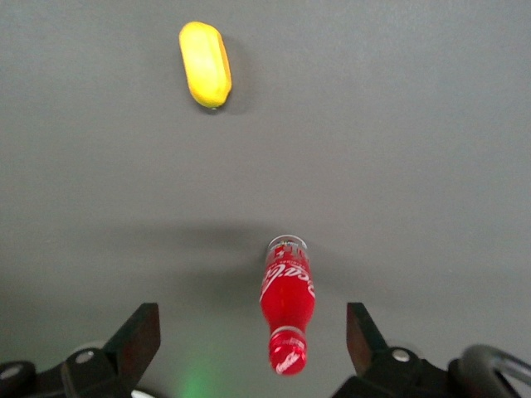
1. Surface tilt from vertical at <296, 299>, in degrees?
13 deg.
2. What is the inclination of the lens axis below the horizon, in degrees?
76 deg.
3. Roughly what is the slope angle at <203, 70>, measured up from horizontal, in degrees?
3 deg.
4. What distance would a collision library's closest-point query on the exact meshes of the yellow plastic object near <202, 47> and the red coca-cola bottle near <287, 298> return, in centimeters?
16 cm.
